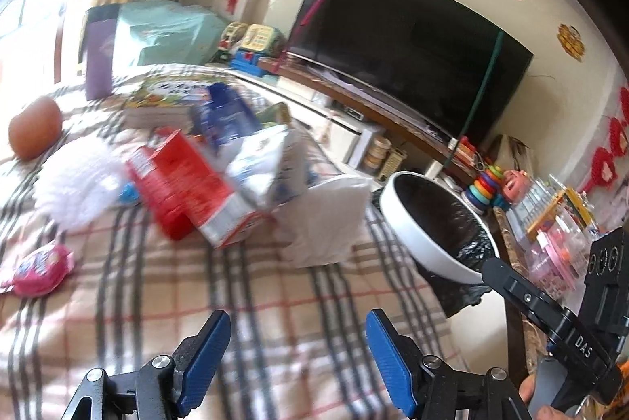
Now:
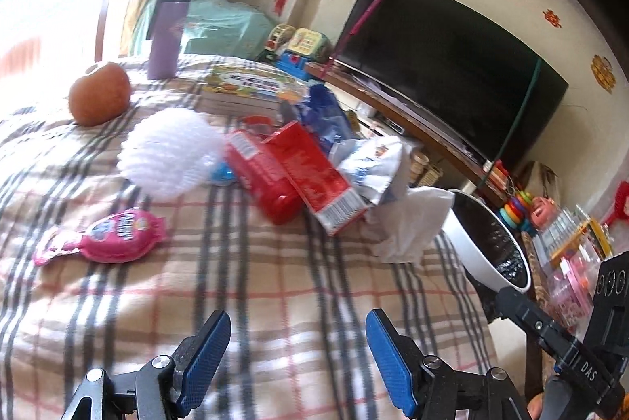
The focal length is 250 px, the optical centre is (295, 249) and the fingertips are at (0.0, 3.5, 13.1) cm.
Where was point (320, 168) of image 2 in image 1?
[203, 176]
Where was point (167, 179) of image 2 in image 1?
[69, 212]
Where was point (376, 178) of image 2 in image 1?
[259, 177]
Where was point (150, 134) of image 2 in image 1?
[52, 172]
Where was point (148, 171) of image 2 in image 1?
[53, 207]
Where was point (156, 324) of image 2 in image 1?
[68, 350]
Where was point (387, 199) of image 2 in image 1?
[288, 197]
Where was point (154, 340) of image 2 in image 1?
[68, 364]
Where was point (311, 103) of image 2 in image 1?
[212, 104]
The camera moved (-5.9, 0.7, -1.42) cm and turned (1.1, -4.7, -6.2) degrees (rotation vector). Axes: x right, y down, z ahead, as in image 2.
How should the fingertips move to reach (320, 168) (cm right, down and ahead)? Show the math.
Match in image 1: (203, 176)
Lens distortion: too large to triangulate
Depth ~ 16.7 cm
Right of the camera ~ 1.8 cm
Down from the camera ~ -5.6 cm
Offset = (right, down, depth) - fingertips = (1.8, -5.6, 16.7) - (0.0, 3.5, 13.1) = (1.8, -9.1, 3.6) cm
Between the fingers? no
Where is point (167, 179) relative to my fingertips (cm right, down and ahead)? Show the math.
Match in image 1: (69, 212)
Lens distortion: too large to triangulate
Depth ~ 14.9 cm
Right of the camera ~ -8.7 cm
Down from the camera ~ -4.7 cm
Offset = (right, down, depth) - fingertips = (-8.7, -4.7, 14.9) - (0.0, 3.5, 13.1) = (-8.7, -8.2, 1.8) cm
Between the fingers? no
